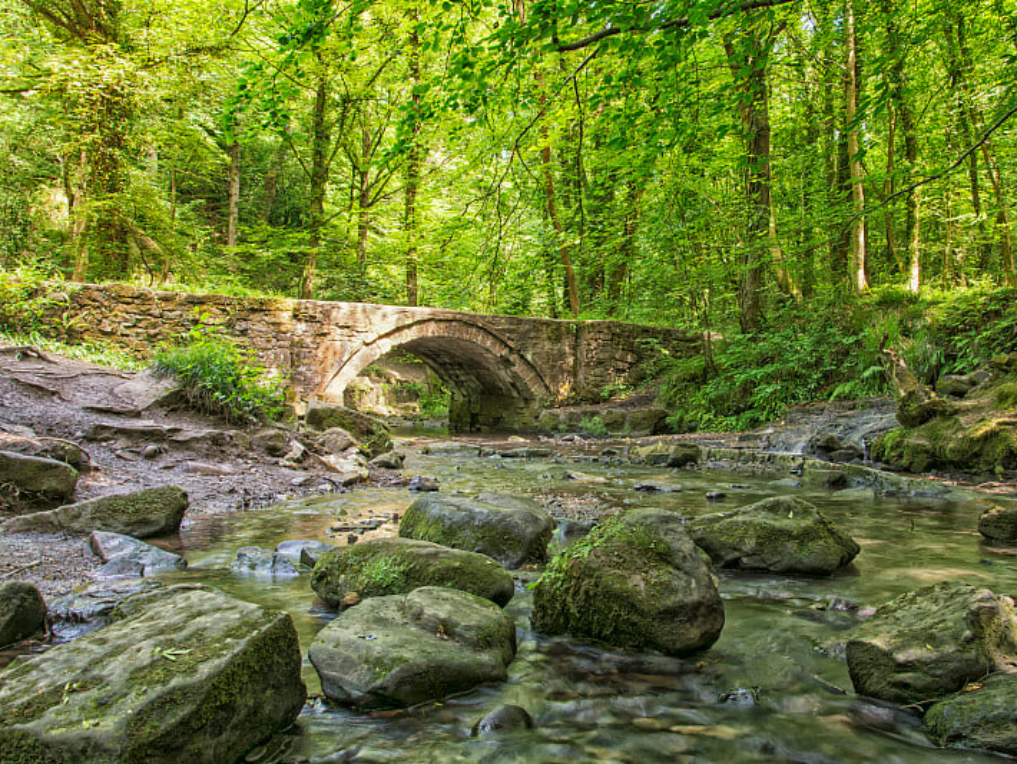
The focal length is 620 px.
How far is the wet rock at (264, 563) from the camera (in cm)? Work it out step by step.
Edges: (230, 566), (298, 571)
Physical size ≈ 39.6 cm
Apparent size = √((298 - 230)² + (571 - 566)²) = 68 px
Depth = focal length × physical size / apparent size = 620 × 39.6 / 68 = 361.1 cm
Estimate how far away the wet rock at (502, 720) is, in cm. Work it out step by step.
Edges: (471, 729), (533, 721)
Physical size ≈ 20.1 cm
Apparent size = √((533 - 471)² + (729 - 721)²) = 63 px
Depth = focal length × physical size / apparent size = 620 × 20.1 / 63 = 197.8 cm
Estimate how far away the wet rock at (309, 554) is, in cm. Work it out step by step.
Edges: (278, 544), (330, 549)
Physical size ≈ 31.5 cm
Apparent size = √((330 - 278)² + (549 - 544)²) = 52 px
Depth = focal length × physical size / apparent size = 620 × 31.5 / 52 = 375.6 cm
